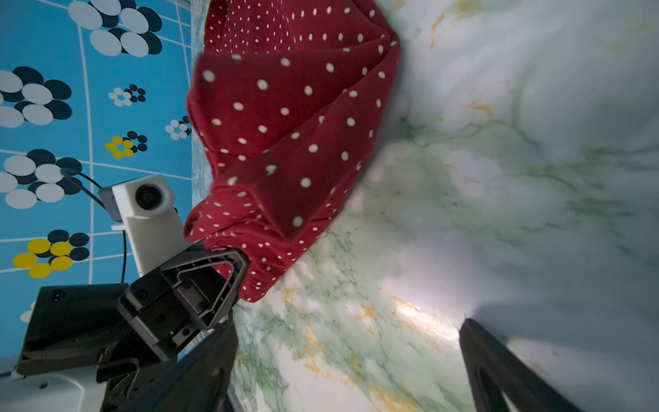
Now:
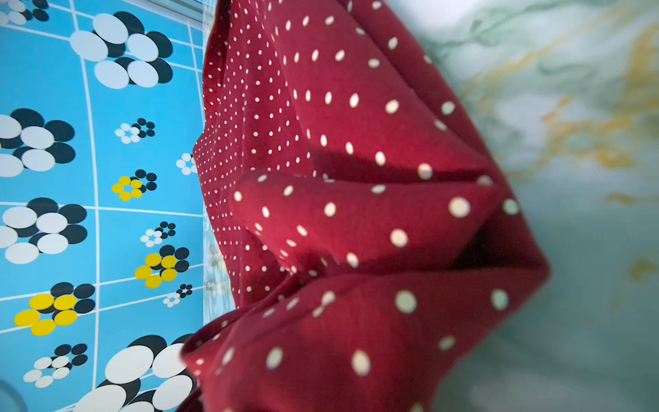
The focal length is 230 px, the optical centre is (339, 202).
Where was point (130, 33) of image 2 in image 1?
[123, 7]
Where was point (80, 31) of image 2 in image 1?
[77, 1]
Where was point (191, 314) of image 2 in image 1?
hidden
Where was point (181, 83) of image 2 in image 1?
[169, 57]
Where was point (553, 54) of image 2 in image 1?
out of view
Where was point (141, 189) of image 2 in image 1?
[133, 149]
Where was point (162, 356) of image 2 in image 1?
hidden
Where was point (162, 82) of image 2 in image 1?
[152, 53]
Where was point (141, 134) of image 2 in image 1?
[133, 99]
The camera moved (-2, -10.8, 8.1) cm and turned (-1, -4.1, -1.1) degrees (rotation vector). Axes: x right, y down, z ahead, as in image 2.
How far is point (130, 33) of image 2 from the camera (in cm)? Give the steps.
In image 1: (123, 7)
Lens distortion: small, but non-square pixels can throw off triangulation
Depth ≈ 45.5 cm
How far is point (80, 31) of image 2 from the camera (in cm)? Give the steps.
In image 1: (77, 1)
Lens distortion: small, but non-square pixels can throw off triangulation
Depth ≈ 41.6 cm
